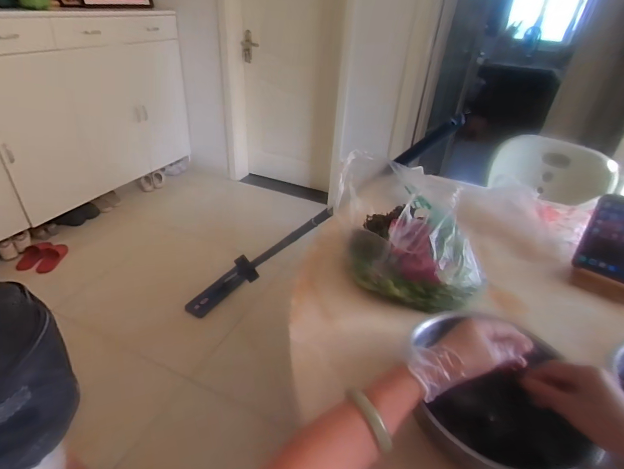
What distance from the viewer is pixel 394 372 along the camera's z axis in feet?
1.22

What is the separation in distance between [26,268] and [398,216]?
202.9 centimetres

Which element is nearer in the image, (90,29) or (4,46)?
(4,46)

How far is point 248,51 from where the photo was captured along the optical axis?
2.59 m

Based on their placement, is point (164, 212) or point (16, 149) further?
point (164, 212)

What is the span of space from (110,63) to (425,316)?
2.35 meters

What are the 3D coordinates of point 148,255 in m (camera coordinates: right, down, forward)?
(-0.965, 0.127, 2.087)

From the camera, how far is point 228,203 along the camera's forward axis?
236.1 cm

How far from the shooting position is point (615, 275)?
70.7 cm

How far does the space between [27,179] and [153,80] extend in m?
1.04

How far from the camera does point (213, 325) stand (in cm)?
161.0

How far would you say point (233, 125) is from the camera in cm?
264.6

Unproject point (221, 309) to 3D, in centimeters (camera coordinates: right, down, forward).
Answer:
(-43.1, 35.5, 168.4)

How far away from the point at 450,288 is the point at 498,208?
468 millimetres

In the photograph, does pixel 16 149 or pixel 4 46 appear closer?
pixel 4 46

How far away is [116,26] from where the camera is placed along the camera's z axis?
2073mm

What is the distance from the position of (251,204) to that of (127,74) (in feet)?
3.70

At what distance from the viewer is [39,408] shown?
33.1 centimetres

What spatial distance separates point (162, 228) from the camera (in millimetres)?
2290

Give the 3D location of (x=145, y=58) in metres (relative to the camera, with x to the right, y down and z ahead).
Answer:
(-1.095, -1.150, 2.336)

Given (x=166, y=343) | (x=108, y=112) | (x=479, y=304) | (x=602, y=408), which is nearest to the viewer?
(x=602, y=408)

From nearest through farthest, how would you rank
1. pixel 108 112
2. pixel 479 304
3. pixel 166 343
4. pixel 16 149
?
pixel 479 304
pixel 166 343
pixel 16 149
pixel 108 112

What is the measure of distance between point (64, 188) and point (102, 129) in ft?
1.41
